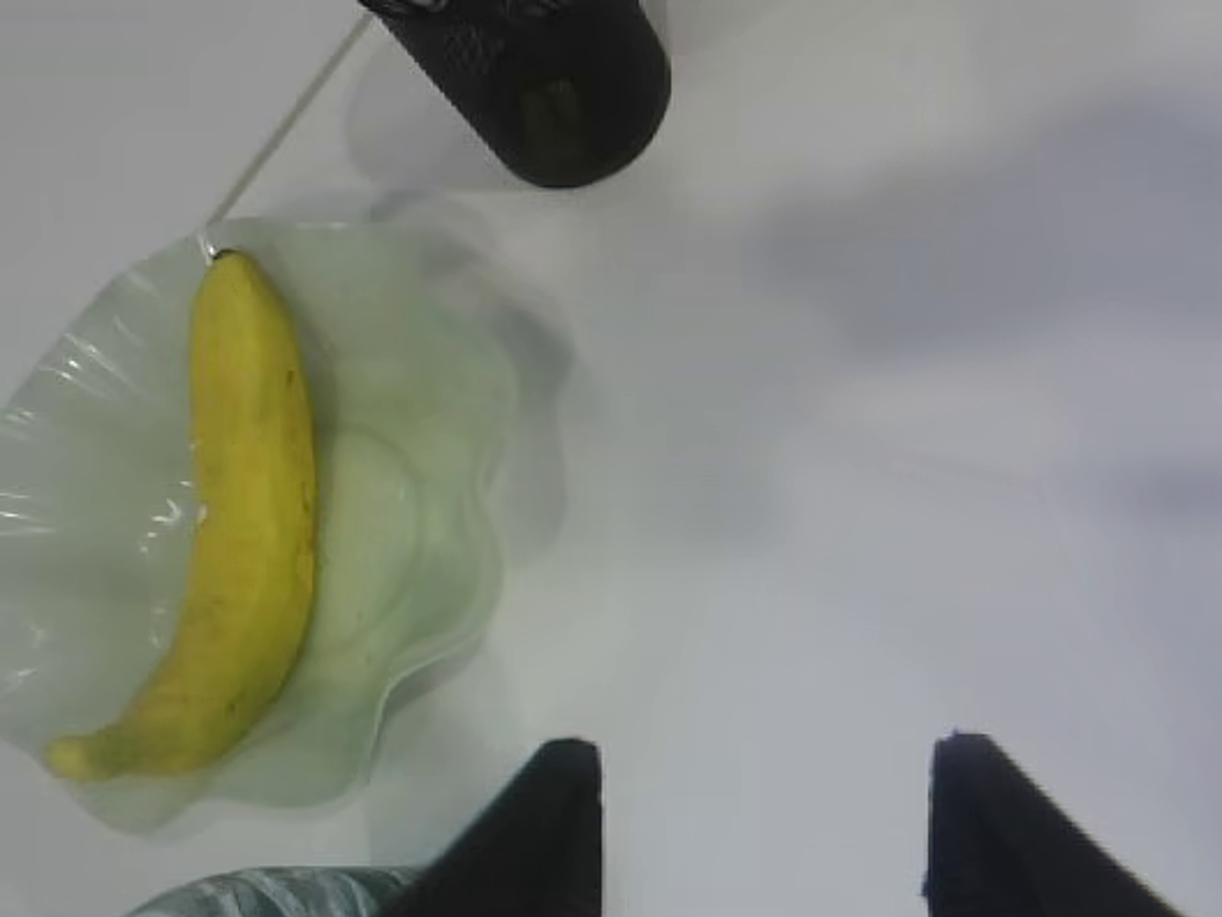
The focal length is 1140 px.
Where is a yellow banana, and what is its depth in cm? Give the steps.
Position in the image: (223, 670)
Opposite edges: (149, 775), (293, 333)
Size in pixels = √((293 − 149)² + (775 − 333)²) = 465 px
Actual size ≈ 16.4 cm
Distance from the camera = focal length × actual size / size in pixels = 1140 × 16.4 / 465 = 40.2 cm
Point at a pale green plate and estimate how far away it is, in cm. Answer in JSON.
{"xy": [408, 380], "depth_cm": 43.5}
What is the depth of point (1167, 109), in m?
0.387
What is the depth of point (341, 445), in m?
0.443
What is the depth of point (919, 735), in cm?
35.6
